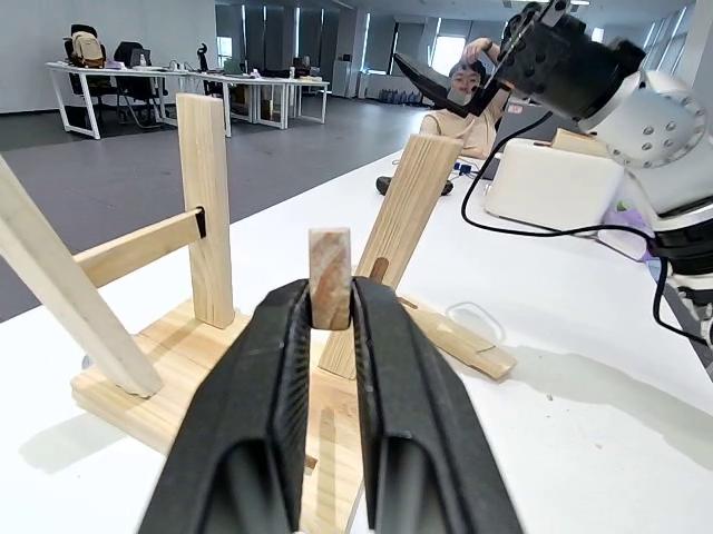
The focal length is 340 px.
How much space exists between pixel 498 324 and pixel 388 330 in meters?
0.42

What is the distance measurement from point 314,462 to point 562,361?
1.018 feet

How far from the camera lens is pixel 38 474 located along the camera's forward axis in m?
0.23

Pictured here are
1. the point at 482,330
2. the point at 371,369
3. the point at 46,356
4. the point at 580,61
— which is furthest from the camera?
the point at 482,330

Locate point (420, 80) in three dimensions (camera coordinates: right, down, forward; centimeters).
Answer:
(5.6, -15.9, 27.2)

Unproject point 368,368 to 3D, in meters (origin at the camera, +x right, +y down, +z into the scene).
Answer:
(0.003, 0.017, 0.063)

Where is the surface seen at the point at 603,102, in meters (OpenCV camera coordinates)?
(0.175, -0.122, 0.234)

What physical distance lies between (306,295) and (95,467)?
0.862 feet

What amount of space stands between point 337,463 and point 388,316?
210 mm

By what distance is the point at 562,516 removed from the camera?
244mm

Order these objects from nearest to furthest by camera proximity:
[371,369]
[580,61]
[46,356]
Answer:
[371,369] < [580,61] < [46,356]

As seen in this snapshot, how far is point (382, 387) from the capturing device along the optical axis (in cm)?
5.9

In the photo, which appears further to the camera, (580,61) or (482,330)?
(482,330)

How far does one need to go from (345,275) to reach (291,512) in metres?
0.05

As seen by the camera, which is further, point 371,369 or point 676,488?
point 676,488

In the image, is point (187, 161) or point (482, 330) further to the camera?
point (482, 330)

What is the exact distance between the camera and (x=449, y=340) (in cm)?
37.8

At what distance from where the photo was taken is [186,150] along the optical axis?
0.27 meters

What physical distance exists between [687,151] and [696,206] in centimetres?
4.5

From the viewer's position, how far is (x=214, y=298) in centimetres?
33.2

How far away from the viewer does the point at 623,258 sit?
67.6cm

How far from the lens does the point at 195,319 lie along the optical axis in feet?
1.14

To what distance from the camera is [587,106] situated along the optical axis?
239 mm
